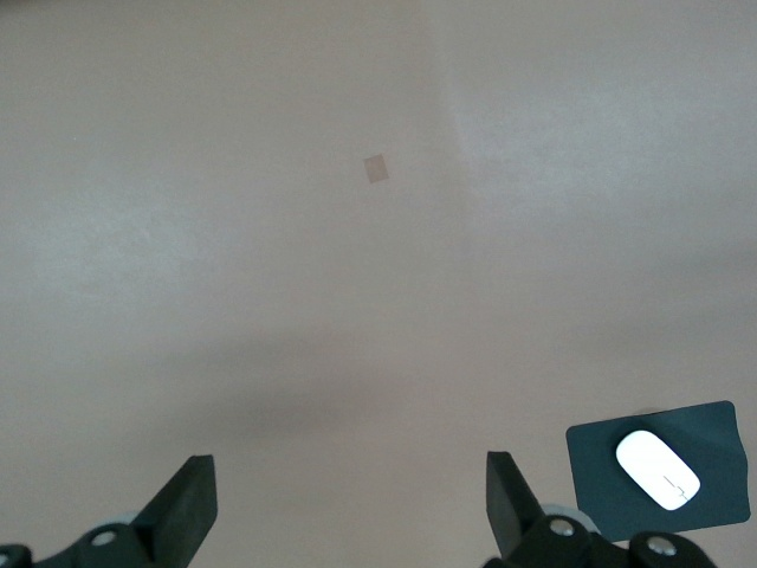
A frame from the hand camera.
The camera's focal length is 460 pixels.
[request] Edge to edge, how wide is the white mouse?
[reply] around 57 mm
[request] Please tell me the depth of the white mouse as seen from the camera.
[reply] around 547 mm
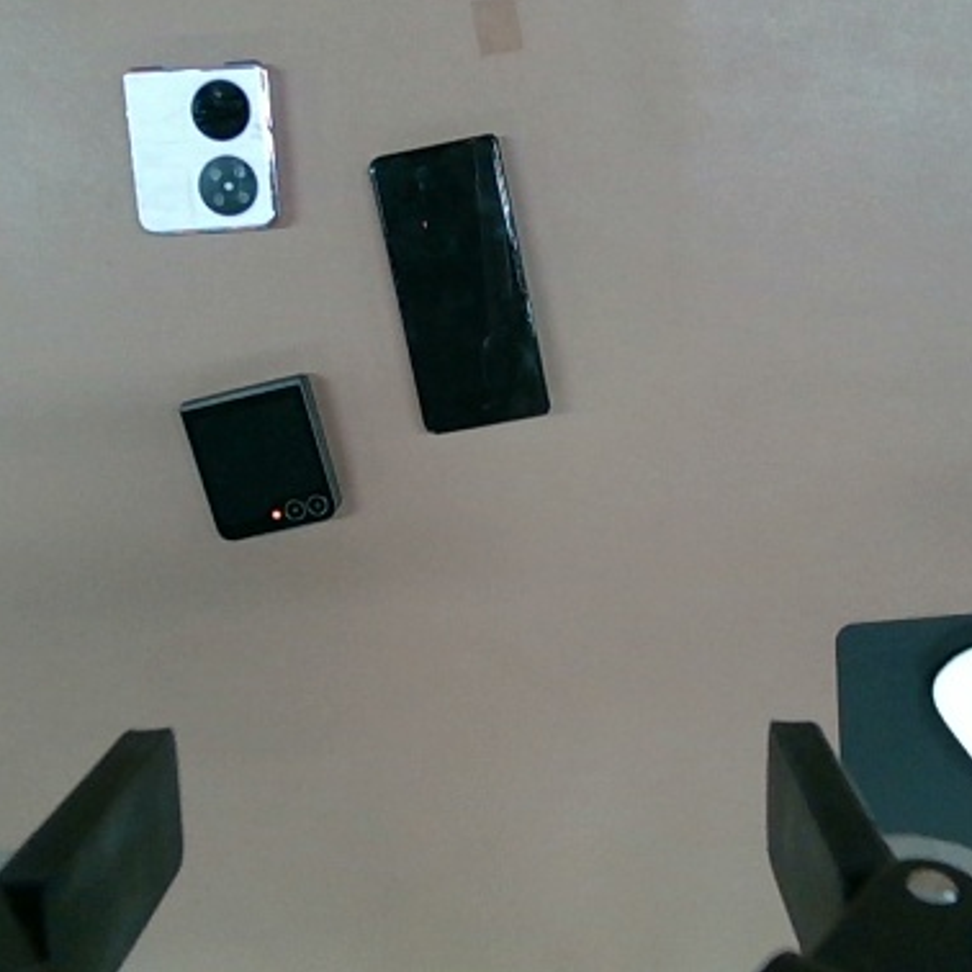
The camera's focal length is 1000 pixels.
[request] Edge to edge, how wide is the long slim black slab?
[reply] around 71 mm
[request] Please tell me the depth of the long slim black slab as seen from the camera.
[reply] around 549 mm
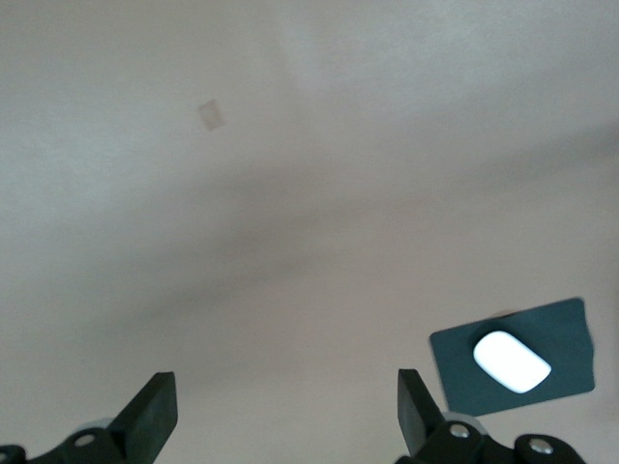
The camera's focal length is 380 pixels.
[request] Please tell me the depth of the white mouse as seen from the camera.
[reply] around 495 mm
